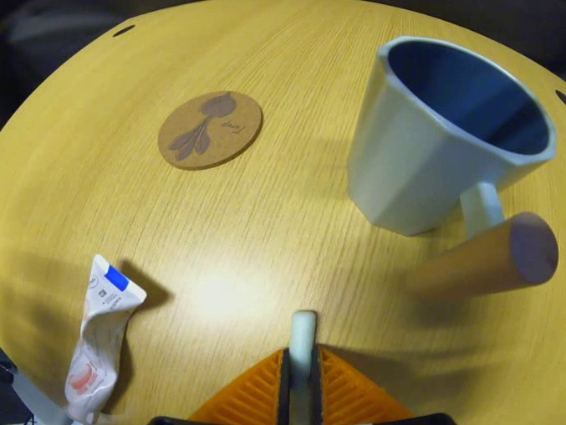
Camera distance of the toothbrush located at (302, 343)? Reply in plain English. The scene depth at the toothbrush located at (302, 343) is 12.3 cm.
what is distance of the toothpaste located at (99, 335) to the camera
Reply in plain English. In this image, the depth of the toothpaste located at (99, 335) is roughly 11.5 cm.
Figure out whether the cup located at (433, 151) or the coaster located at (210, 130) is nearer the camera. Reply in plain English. Of the coaster located at (210, 130) and the cup located at (433, 151), the one in front from the camera's view is the cup.
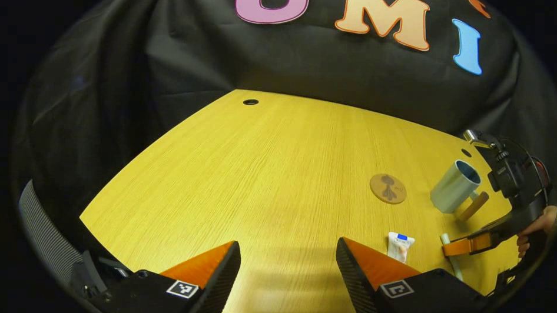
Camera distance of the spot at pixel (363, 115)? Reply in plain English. The scene depth at the spot at pixel (363, 115) is 62.0 cm.
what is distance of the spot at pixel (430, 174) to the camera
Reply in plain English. In this image, the depth of the spot at pixel (430, 174) is roughly 36.4 cm.
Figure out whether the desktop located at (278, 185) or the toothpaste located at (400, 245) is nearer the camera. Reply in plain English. Of the toothpaste located at (400, 245) and the desktop located at (278, 185), the one in front from the camera's view is the toothpaste.
